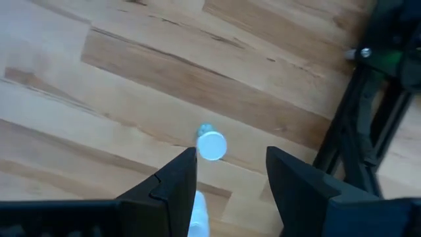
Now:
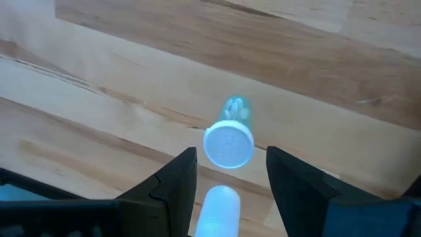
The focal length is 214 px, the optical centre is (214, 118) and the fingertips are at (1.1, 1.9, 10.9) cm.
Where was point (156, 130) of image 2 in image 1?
[146, 147]
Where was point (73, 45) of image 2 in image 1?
[88, 81]
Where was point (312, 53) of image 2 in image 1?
[250, 100]
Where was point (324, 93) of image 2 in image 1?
[258, 123]
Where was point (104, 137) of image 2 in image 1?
[97, 154]
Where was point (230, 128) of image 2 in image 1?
[215, 134]
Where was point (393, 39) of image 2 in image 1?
[287, 96]
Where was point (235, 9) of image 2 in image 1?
[207, 71]
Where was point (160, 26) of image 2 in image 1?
[159, 75]
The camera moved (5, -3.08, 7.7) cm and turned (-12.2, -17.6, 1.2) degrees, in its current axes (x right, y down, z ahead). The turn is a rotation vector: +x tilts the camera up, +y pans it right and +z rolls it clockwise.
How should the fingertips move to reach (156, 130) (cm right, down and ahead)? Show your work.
Match in image 1: (146, 147)
Lens distortion: small
With the camera's turn undone = (146, 147) rotated by (12.2, 17.6, -1.2) degrees = (214, 101)
Parallax in x = 214 − 156 = 58 px
Pixels from centre = 214 − 214 = 0 px
Depth = (focal length × move right − pixels from centre × move ahead) ÷ parallax = (214 × 5 − 0 × 7.7) ÷ 58 = (1070 − 0) ÷ 58 = 1070 ÷ 58 = 18.4 cm
Right of the camera = (x − centre x) × depth ÷ focal length = (156 − 214) × 18.4 ÷ 214 = -5.0 cm
Down from the camera = (y − centre y) × depth ÷ focal length = (130 − 118) × 18.4 ÷ 214 = 1.0 cm
Offset = (right, down, depth) − fingertips = (-5.0, 1.0, 18.4) − (1.1, 1.9, 10.9) = (-6.1, -0.9, 7.5) cm
If I closed now, would that point be between the fingertips? no
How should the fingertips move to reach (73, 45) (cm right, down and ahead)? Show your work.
Match in image 1: (88, 81)
Lens distortion: small
With the camera's turn undone = (88, 81) rotated by (12.2, 17.6, -1.2) degrees = (160, 41)
Parallax in x = 160 − 73 = 87 px
Pixels from centre = 160 − 214 = -54 px
Depth = (focal length × move right − pixels from centre × move ahead) ÷ parallax = (214 × 5 − (-54) × 7.7) ÷ 87 = (1070 − (-415.8)) ÷ 87 = 1485.8 ÷ 87 = 17.1 cm
Right of the camera ≈ -11.5 cm
Down from the camera ≈ -5.9 cm
Offset = (right, down, depth) − fingertips = (-11.5, -5.9, 17.1) − (1.1, 1.9, 10.9) = (-12.6, -7.8, 6.2) cm
If I closed now, would that point be between the fingertips? no
